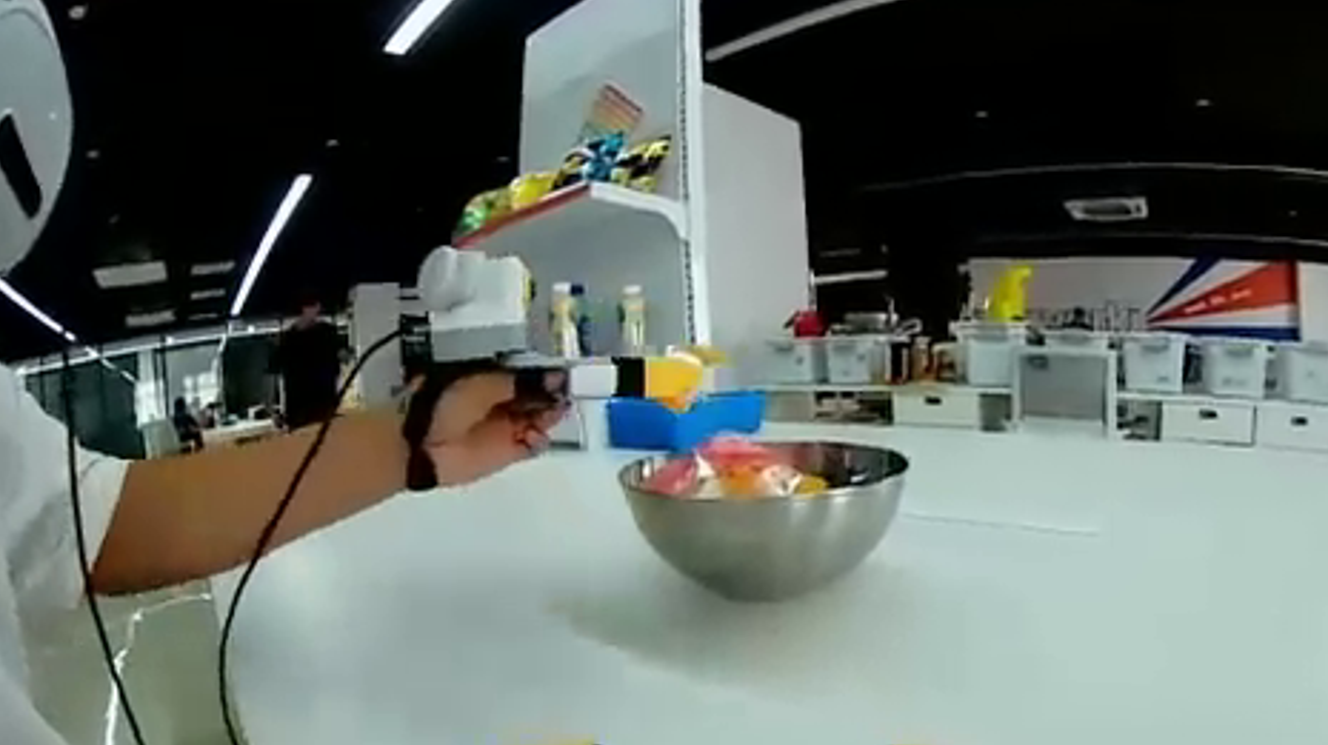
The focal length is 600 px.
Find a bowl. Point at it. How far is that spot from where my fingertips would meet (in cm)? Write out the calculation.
Where the fingertips would meet: at (803, 708), depth ≈ 12.8 cm
Bowl: at (741, 546), depth ≈ 34.0 cm
Forward = object depth − fingertip depth = 34.0 − 12.8 = 21.2 cm
Right of the fingertips ≈ -1.8 cm
Down from the fingertips ≈ -0.8 cm
Straight-line distance = √(forward² + right² + down²) = √(21.2² + (-1.8)² + (-0.8)²) = 21.3 cm
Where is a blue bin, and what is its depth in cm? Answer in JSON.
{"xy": [641, 423], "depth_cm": 111.1}
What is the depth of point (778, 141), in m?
3.482
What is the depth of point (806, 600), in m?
0.402
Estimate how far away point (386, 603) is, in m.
0.401
